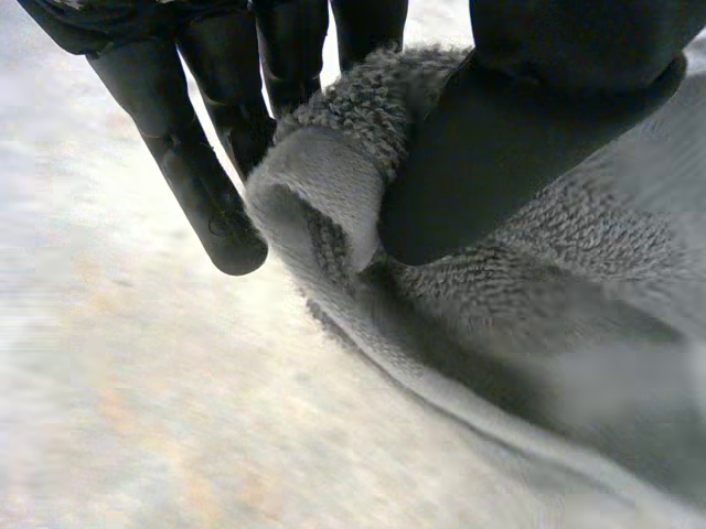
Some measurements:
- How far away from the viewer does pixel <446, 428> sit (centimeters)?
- About 53.0 centimeters from the camera.
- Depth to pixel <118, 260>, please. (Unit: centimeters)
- Pixel <118, 260> sits about 61.0 centimeters away.
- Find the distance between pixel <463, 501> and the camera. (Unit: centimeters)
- The depth is 49.4 centimeters.
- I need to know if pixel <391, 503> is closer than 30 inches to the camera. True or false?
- True.
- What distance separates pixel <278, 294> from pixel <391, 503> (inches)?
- approx 11.6 inches
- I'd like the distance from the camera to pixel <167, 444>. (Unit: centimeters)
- The camera is 51.2 centimeters from pixel <167, 444>.
